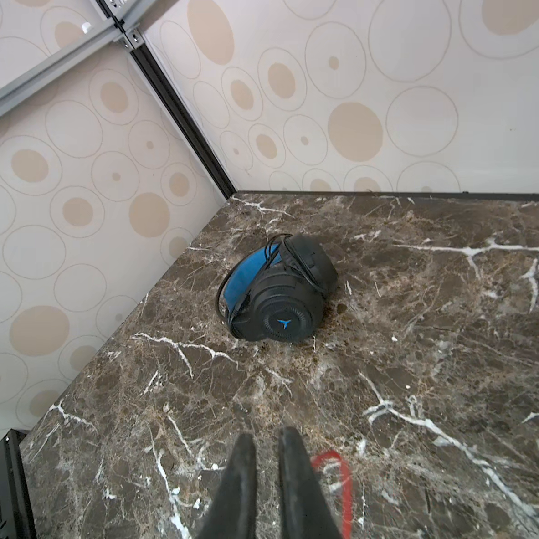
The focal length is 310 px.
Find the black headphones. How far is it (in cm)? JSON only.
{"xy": [279, 283], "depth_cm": 38.2}
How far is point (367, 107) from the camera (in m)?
0.493
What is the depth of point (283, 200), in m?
0.698
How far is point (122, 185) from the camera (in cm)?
72.2
